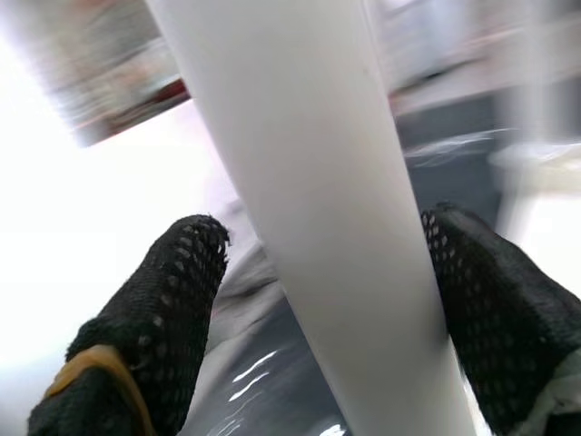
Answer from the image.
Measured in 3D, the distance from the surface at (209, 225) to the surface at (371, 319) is 44 mm.
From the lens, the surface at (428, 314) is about 76 mm away.
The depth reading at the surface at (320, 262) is 70 mm.
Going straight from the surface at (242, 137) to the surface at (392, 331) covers 48 mm.
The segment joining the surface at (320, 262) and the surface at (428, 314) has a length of 26 mm.
